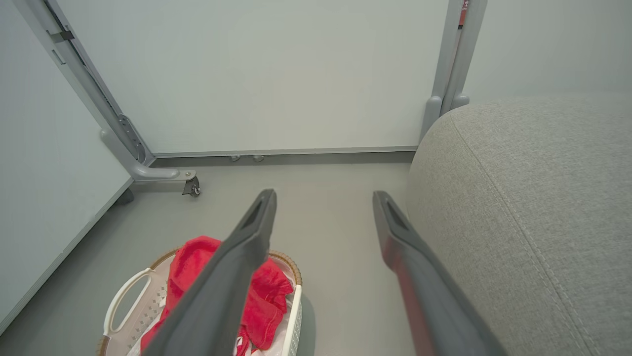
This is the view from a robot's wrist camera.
Range to pixel (306, 310)? No need to be exact.

50 cm or so.

Range to pixel (436, 204)? No need to be exact.

35 cm or so.

Range to pixel (59, 284)? No need to be exact.

60 cm or so.

